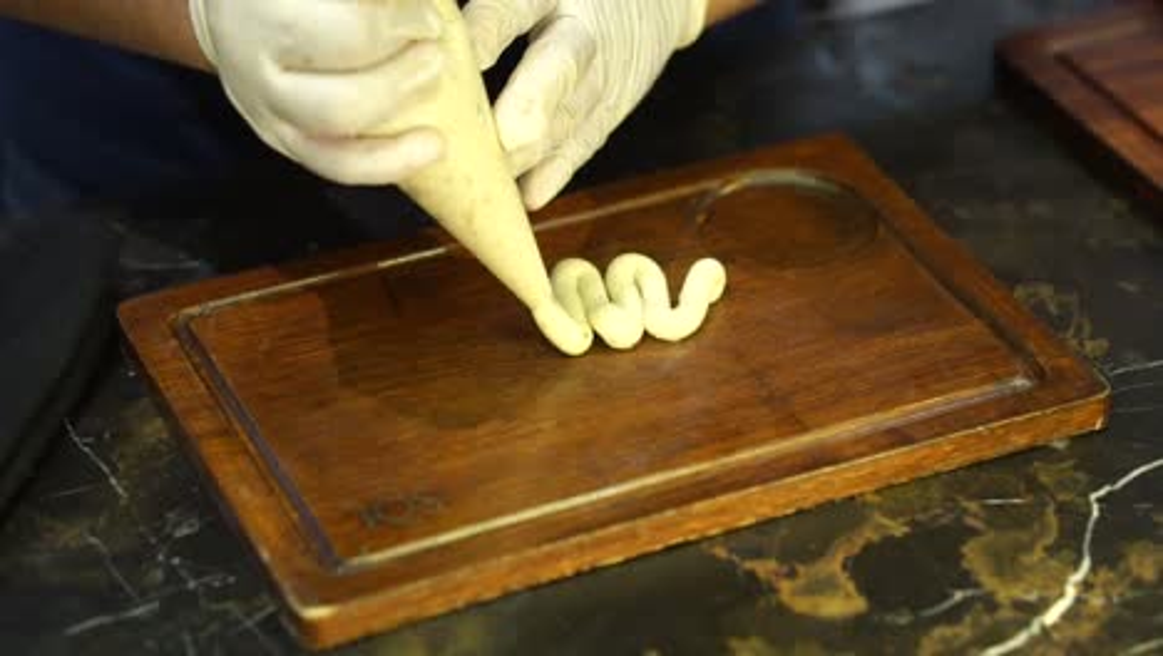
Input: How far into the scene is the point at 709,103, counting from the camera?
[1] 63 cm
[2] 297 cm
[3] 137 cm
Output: [3] 137 cm
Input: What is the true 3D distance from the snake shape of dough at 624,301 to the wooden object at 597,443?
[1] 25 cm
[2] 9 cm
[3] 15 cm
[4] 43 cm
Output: [2] 9 cm
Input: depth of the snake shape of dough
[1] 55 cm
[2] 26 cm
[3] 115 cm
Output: [3] 115 cm
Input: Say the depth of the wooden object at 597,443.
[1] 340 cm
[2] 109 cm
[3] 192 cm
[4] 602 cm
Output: [2] 109 cm
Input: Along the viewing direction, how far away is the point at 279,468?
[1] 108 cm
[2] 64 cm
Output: [1] 108 cm
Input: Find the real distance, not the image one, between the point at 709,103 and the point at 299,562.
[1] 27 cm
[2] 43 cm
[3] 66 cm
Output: [2] 43 cm
